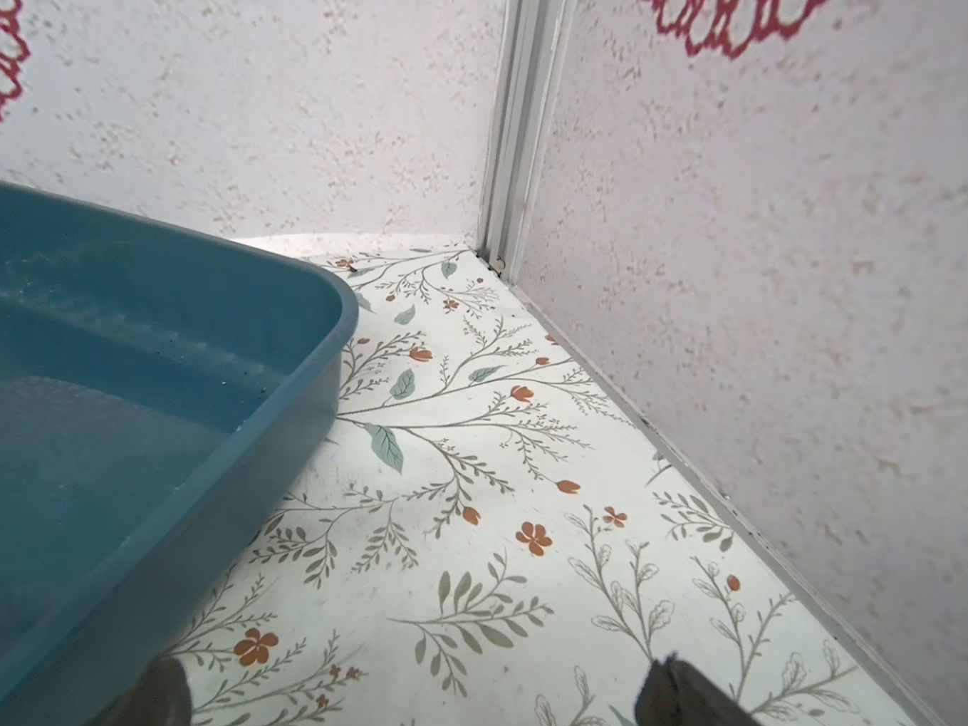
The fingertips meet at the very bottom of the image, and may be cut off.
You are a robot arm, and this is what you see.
Please estimate how far the teal bin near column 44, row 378 lies ahead of the gripper tips along its pointing axis.
191 mm or so.
Which way is the teal bin, left or right of the gripper jaws?
left
